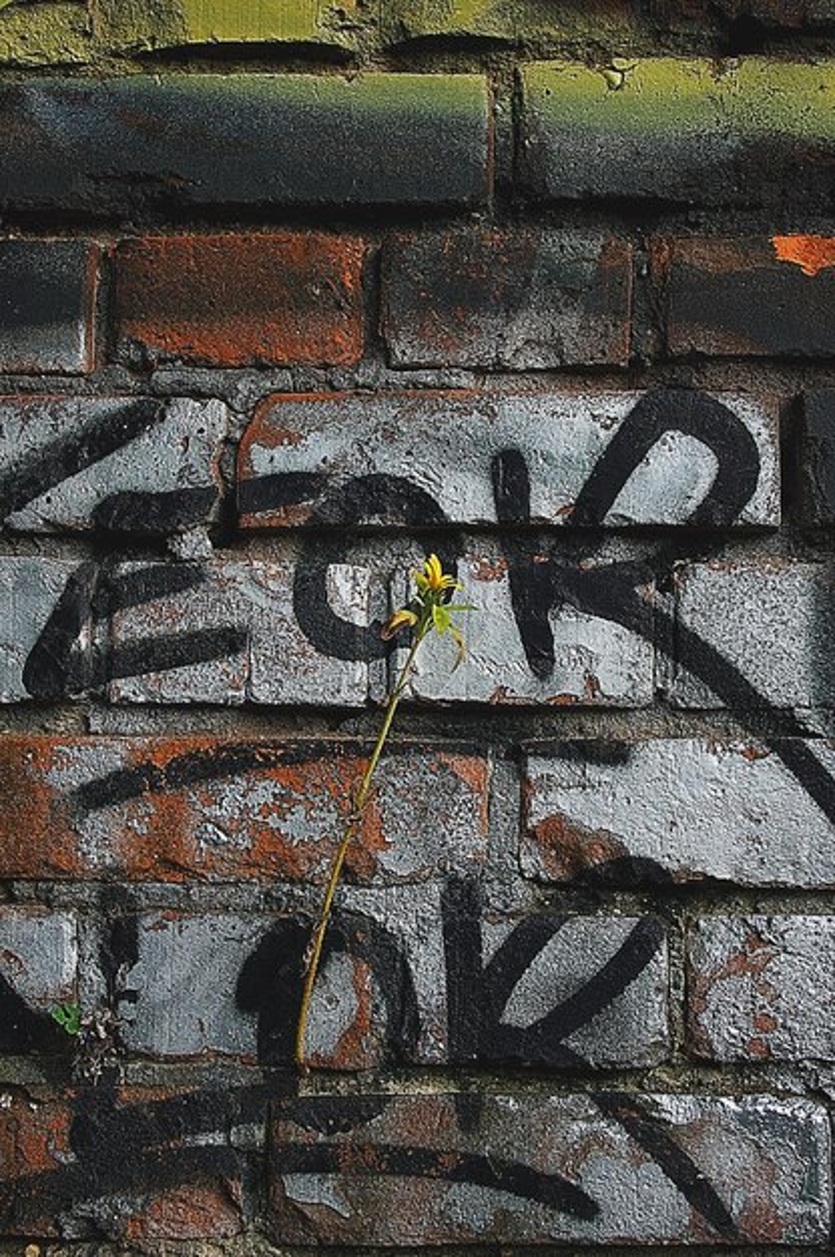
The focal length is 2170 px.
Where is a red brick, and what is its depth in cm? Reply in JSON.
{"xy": [241, 300], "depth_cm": 102.2}
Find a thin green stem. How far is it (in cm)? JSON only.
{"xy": [348, 842], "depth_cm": 98.9}
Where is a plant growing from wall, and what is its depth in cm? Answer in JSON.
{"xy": [420, 627], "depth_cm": 96.9}
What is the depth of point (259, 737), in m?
1.009
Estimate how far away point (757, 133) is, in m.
1.017
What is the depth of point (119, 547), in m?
1.025
